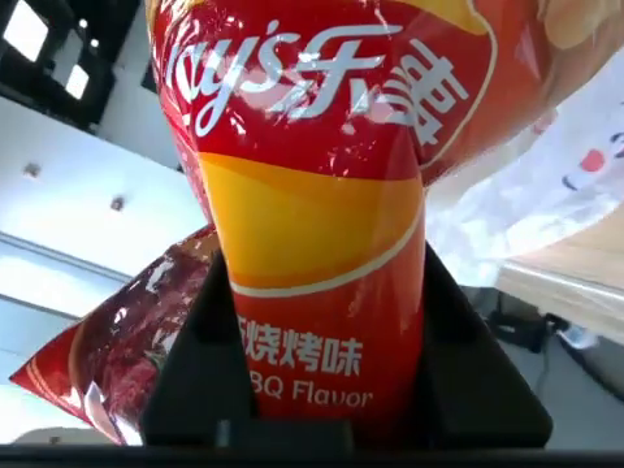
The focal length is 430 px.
Question: camera to the surface at (554, 173) distance pls
(Unit: centimeters) Round it. Tell me briefly.
Answer: 25 centimetres.

Question: From the camera, how far is the chip bag at (317, 194)? (Unit: centimeters) Round it. Tell me briefly.
Answer: The camera is 6 centimetres from the chip bag at (317, 194).

Question: Which is further off, the surface at (527, 146) or the surface at (289, 187)? Tell me briefly.
Answer: Farther: the surface at (527, 146)

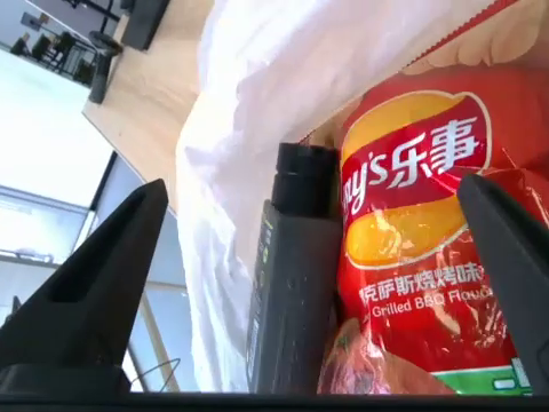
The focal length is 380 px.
Question: camera to the surface at (447, 323) distance pls
(Unit: centimeters) Round it. Tell me briefly.
Answer: 11 centimetres.

Question: From the camera, how far is the surface at (389, 148)? (Unit: centimeters) Round it. Tell me briefly.
Answer: The camera is 13 centimetres from the surface at (389, 148).

Question: Which is further off, the surface at (440, 363) or the surface at (315, 167)? Tell me briefly.
Answer: Farther: the surface at (315, 167)

